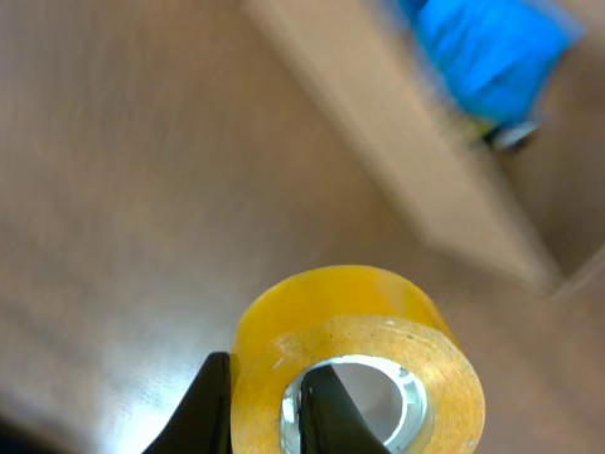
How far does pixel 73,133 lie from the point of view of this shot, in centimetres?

21.0

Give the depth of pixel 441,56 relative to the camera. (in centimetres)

22.2

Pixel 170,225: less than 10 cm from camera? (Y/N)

N.

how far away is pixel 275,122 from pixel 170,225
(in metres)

0.087

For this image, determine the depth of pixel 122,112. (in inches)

8.5

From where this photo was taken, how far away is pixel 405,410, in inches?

3.6

